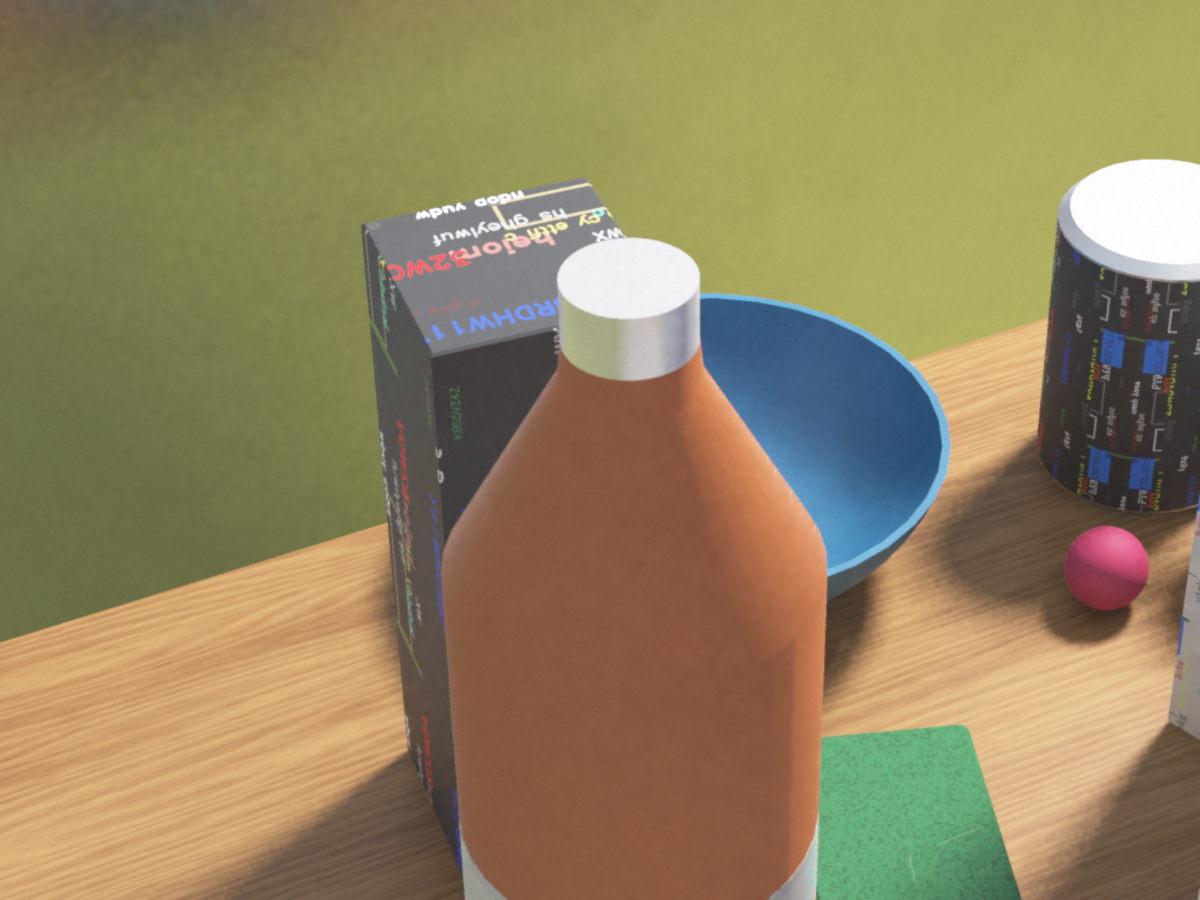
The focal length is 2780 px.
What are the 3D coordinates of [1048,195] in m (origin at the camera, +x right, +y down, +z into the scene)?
(0.221, -0.125, 1.369)

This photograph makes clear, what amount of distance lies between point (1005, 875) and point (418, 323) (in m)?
0.24

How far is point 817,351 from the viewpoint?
1.03 meters

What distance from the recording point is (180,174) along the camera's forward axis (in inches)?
45.02

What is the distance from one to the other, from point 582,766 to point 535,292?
0.612 feet

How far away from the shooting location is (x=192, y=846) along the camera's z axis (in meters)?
0.89

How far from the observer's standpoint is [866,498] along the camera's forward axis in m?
1.00

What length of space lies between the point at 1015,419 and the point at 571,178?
0.884 ft

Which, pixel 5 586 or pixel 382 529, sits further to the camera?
pixel 5 586

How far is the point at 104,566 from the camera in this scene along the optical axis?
1240 millimetres

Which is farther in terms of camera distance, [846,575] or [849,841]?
[846,575]

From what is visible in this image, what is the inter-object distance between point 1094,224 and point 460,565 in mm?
407

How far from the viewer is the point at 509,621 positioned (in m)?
0.61

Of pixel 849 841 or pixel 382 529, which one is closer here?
pixel 849 841

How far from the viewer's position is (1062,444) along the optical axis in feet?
3.30

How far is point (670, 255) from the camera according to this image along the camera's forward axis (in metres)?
0.59

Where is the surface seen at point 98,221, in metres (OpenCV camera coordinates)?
(-0.205, -0.094, 1.139)

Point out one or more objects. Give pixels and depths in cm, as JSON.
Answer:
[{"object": "bottle", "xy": [635, 622], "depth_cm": 59.7}]
